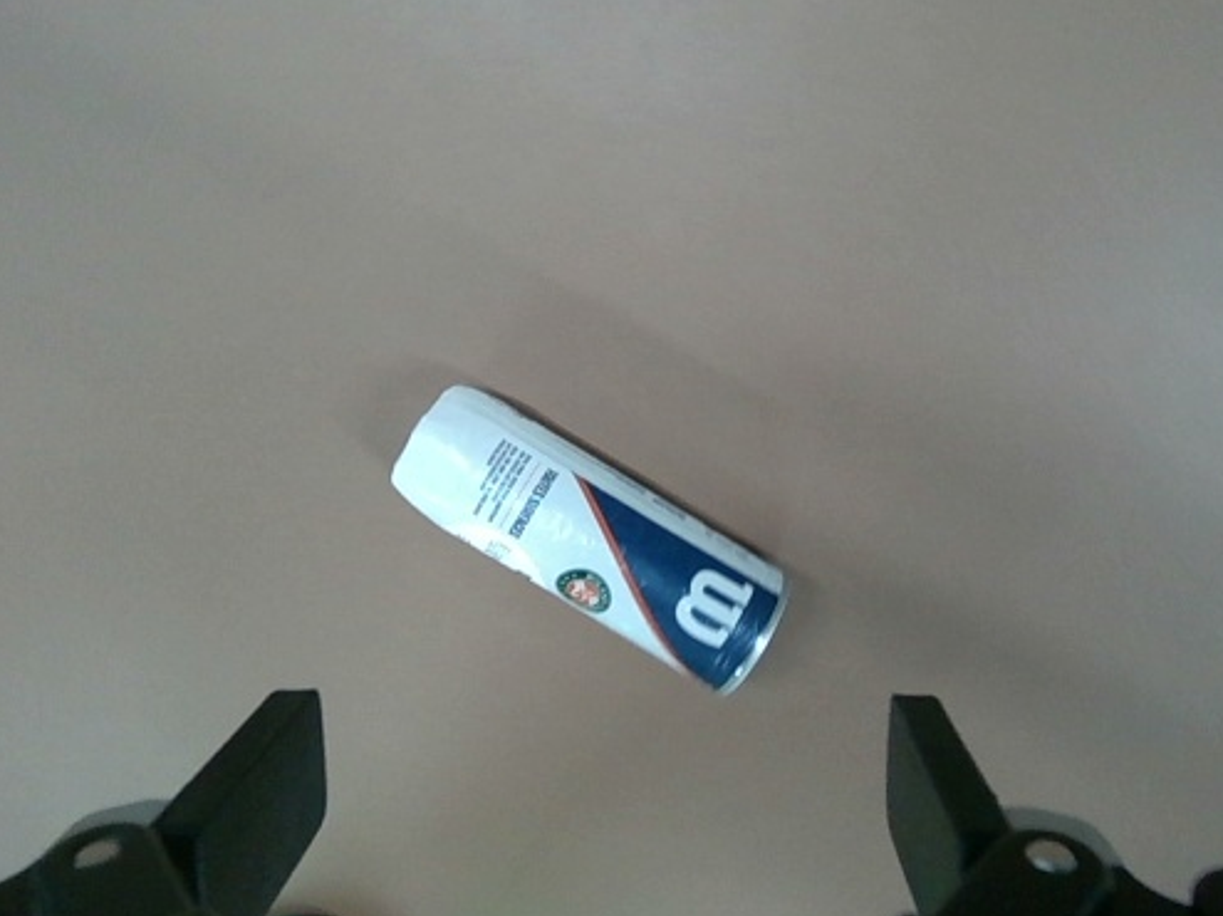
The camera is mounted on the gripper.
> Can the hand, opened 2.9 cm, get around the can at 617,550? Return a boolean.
false
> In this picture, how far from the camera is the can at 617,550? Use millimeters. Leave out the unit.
487
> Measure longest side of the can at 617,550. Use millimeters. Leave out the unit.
212
